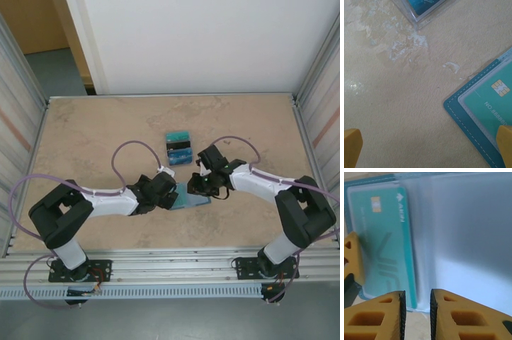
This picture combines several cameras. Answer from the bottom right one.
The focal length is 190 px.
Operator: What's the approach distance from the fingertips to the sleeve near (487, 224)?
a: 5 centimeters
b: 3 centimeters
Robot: b
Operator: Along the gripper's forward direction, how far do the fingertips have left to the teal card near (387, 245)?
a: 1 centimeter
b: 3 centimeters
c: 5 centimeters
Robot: c
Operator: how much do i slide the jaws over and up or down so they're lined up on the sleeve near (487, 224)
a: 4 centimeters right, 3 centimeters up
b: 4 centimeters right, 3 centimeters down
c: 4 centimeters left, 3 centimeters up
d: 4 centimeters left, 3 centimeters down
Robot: a
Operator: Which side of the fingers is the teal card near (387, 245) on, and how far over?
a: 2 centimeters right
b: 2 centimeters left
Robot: b
